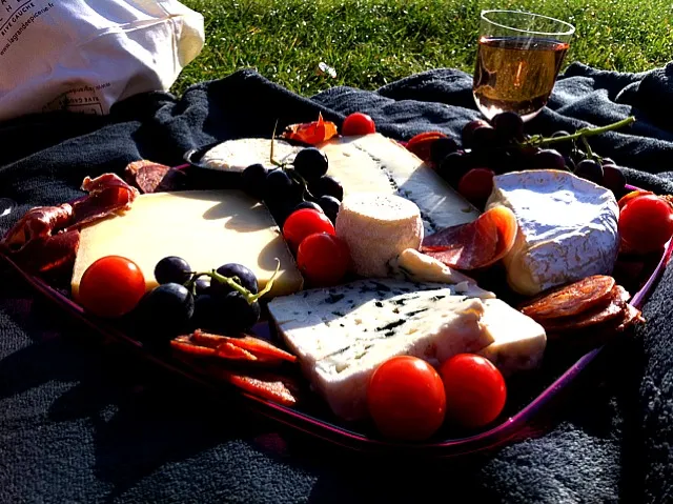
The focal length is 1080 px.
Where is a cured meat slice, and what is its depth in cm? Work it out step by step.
Location: (474, 240)
Opposite edges: (422, 252), (517, 226)
Span in the image = sqrt((517 - 422)^2 + (252 - 226)^2) = 98 px
Actual span: about 5.2 cm
Depth = focal length * actual span / span in the image = 1080 * 5.2 / 98 = 57.3 cm
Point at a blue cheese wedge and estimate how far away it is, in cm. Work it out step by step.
Location: (373, 331)
Opposite edges: (287, 344), (483, 315)
Span in the image = sqrt((483 - 287)^2 + (344 - 315)^2) = 198 px
Actual span: about 9.4 cm
Depth = focal length * actual span / span in the image = 1080 * 9.4 / 198 = 51.3 cm
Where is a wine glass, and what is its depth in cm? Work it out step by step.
Location: (517, 61)
Opposite edges: (489, 119), (538, 15)
Span in the image = sqrt((538 - 489)^2 + (119 - 15)^2) = 115 px
Actual span: about 7.9 cm
Depth = focal length * actual span / span in the image = 1080 * 7.9 / 115 = 74.2 cm
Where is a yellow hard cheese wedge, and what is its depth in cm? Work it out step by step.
Location: (194, 237)
Opposite edges: (82, 230), (284, 241)
Span in the image = sqrt((284 - 82)^2 + (241 - 230)^2) = 202 px
Actual span: about 11.3 cm
Depth = focal length * actual span / span in the image = 1080 * 11.3 / 202 = 60.4 cm
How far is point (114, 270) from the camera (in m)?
0.53
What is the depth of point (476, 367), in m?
0.48
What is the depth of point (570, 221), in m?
0.58
